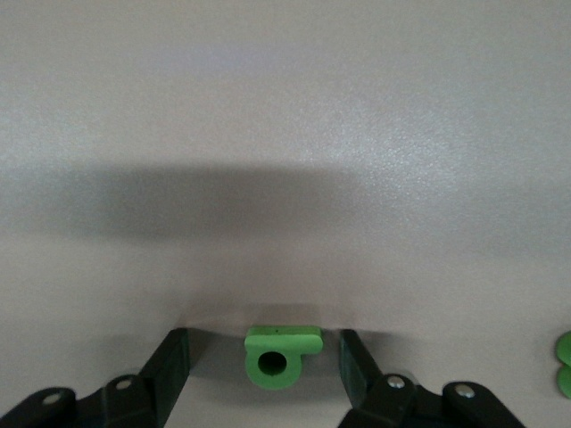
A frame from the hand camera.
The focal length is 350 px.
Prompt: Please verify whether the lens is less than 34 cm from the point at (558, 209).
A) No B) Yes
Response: B) Yes

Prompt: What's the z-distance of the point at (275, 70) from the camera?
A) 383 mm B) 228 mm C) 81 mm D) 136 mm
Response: D) 136 mm

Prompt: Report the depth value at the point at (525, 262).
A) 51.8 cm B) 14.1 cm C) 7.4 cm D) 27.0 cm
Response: B) 14.1 cm

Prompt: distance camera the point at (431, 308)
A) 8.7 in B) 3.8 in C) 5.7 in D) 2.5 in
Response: C) 5.7 in

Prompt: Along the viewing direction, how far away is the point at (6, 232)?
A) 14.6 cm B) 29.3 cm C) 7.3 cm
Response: A) 14.6 cm

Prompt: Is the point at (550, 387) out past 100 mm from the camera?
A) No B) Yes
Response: B) Yes

